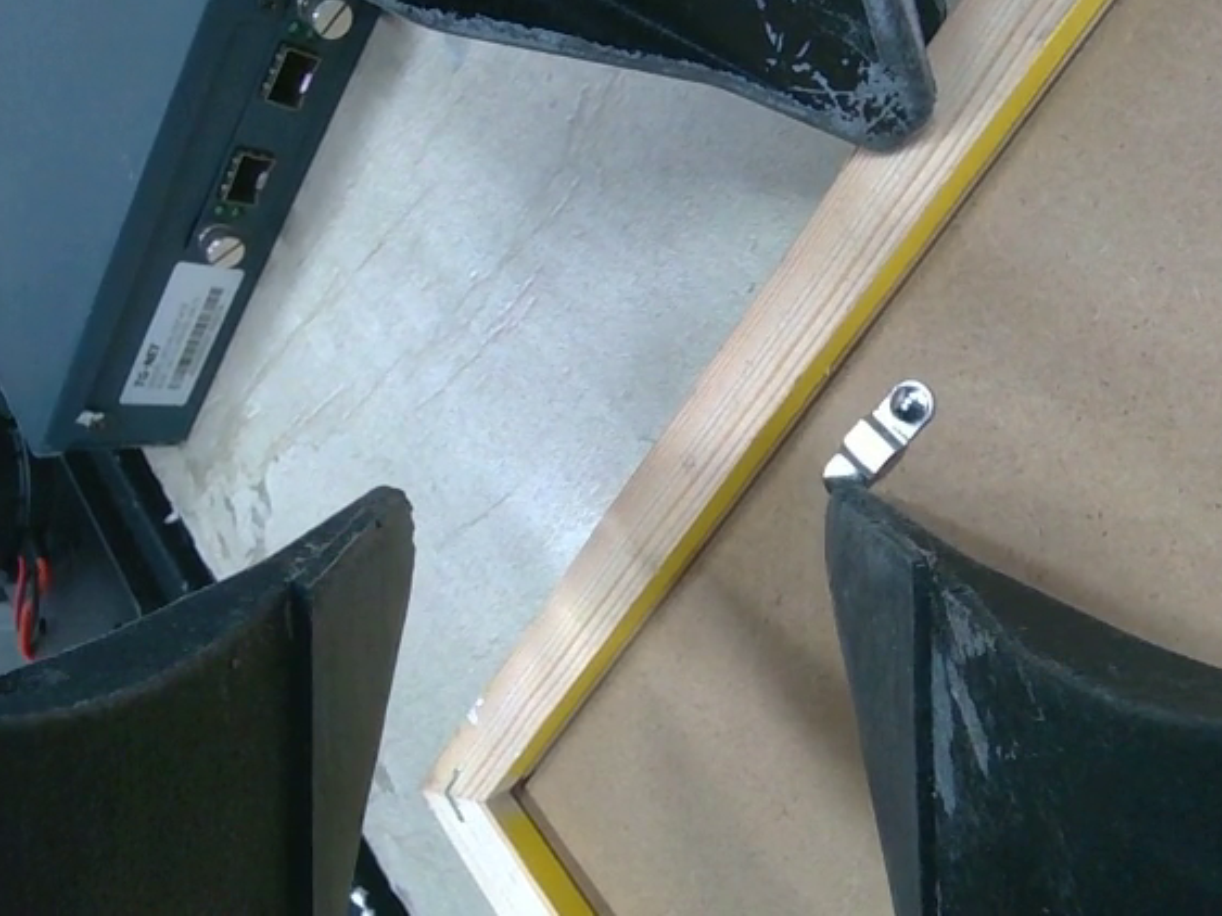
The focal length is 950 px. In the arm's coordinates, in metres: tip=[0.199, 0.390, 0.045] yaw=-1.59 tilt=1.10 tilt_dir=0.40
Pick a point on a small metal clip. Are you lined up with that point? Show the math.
Small metal clip: at (877, 439)
Going straight down, the gripper lands at: (680, 503)
Gap right in the picture ~ 0.033 m
Gap up in the picture ~ 0.011 m
Picture right, in the arm's axes = (cos(yaw), sin(yaw)) = (cos(-1.59), sin(-1.59)) = (-0.019, -1.000)
Picture up, in the arm's axes = (-sin(yaw), cos(yaw)) = (1.000, -0.019)
Move = gap right * picture right + gap up * picture up = 0.033 * (-0.019, -1.000) + 0.011 * (1.000, -0.019) = (0.010, -0.033) m
Goal = tip + move = (0.199, 0.390) + (0.010, -0.033) = (0.209, 0.357) m
Distance to move = sqrt(0.010**2 + (-0.033)**2) = 0.034 m
Lined up (within 0.02 m)? 0.034 >= 0.02, so no
